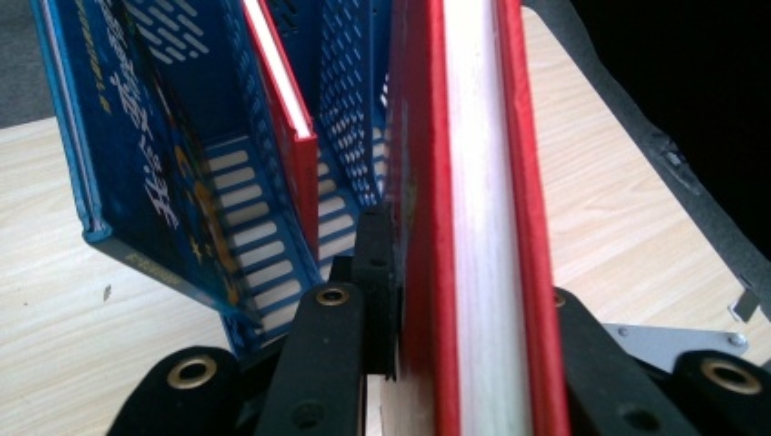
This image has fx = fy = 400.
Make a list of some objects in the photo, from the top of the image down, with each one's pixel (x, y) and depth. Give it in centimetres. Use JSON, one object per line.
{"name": "blue plastic basket", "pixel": [337, 49], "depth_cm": 34.1}
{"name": "blue hardcover book", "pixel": [144, 198], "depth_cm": 16.4}

